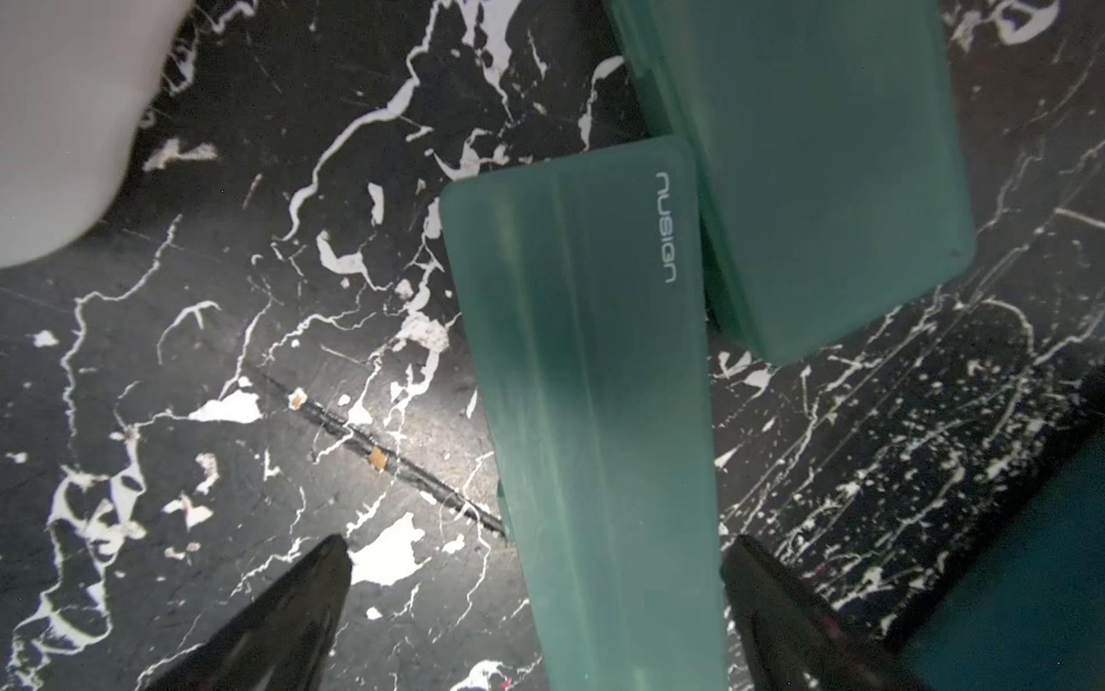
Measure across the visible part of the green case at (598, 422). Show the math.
True size: about 6.5 cm
Endpoints: (491, 432), (709, 412)
Apparent size = sqrt((709 - 491)^2 + (432 - 412)^2) = 219 px
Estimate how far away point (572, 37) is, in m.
0.11
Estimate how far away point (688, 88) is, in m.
0.09
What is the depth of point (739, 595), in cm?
8.8
